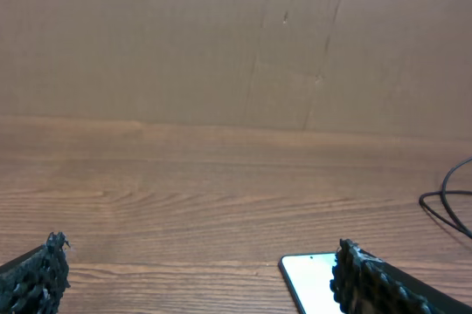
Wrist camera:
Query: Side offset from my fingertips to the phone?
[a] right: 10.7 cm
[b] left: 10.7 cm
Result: a
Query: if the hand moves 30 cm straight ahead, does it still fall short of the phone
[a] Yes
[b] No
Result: b
